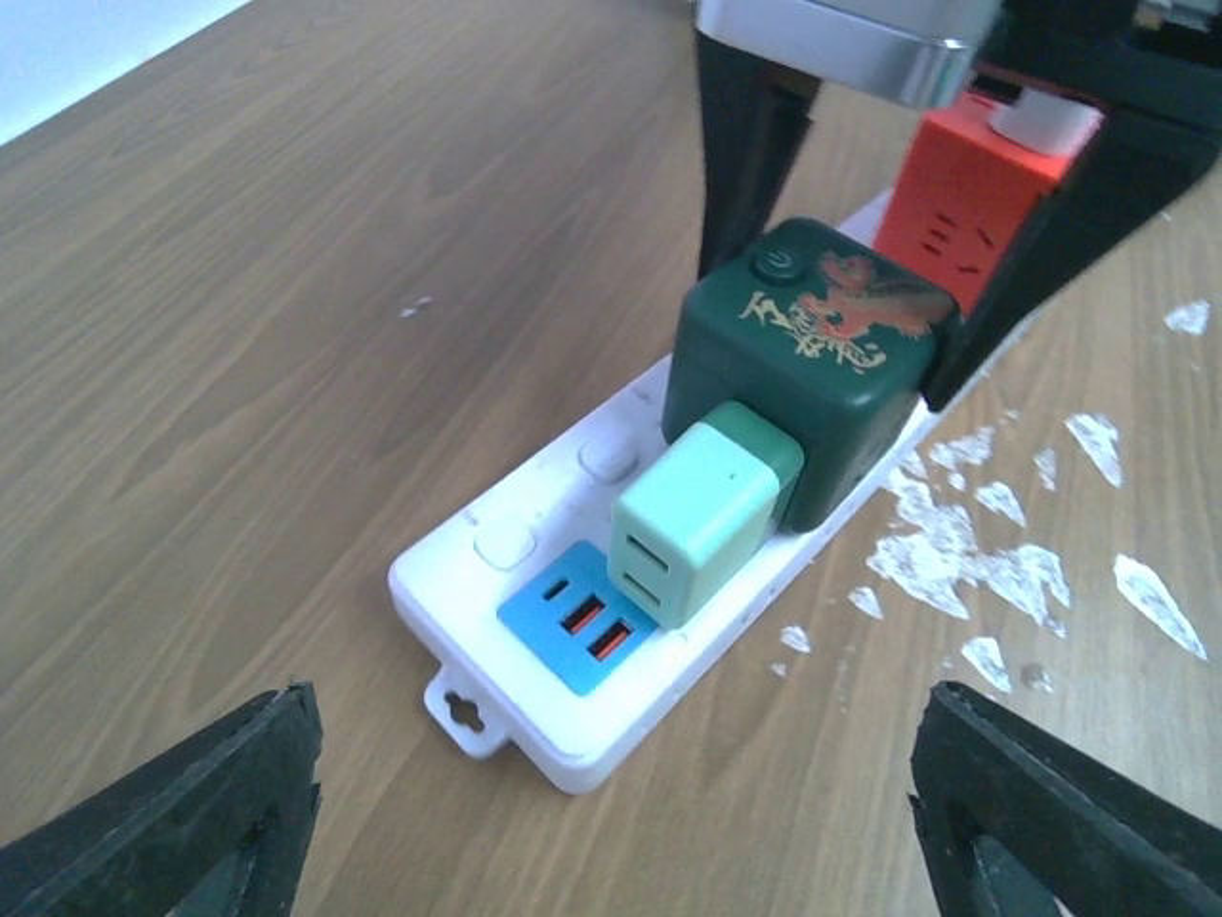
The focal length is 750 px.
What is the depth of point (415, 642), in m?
0.225
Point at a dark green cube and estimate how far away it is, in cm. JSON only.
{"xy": [812, 329], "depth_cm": 17.9}
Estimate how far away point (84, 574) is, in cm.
23.6
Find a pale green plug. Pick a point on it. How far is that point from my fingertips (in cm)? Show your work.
Where the fingertips would meet: at (614, 735), depth ≈ 9.5 cm
Pale green plug: at (707, 505), depth ≈ 16.7 cm
Ahead = object depth − fingertip depth = 16.7 − 9.5 = 7.2 cm
Right of the fingertips ≈ 2.1 cm
Down from the fingertips ≈ -2.6 cm
Straight-line distance = √(ahead² + right² + down²) = √(7.2² + 2.1² + (-2.6)²) = 7.9 cm
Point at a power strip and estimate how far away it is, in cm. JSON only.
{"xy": [451, 581], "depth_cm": 19.6}
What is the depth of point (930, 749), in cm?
8.8
